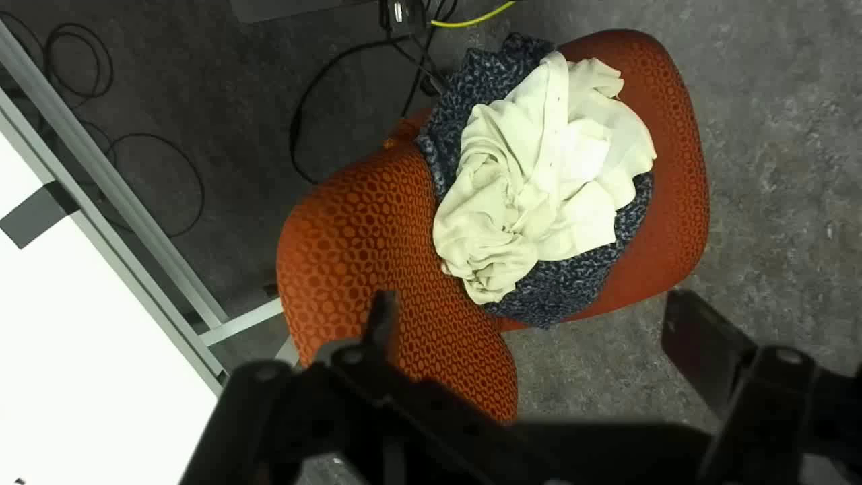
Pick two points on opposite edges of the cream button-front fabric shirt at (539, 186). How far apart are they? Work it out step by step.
True size ≈ 27.4 cm
Edge pixels: (494, 101), (575, 255)
Size in pixels = sqrt((575 - 494)^2 + (255 - 101)^2) = 174 px
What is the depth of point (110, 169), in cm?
140.8
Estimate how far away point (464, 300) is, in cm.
76.8
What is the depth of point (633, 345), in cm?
156.6
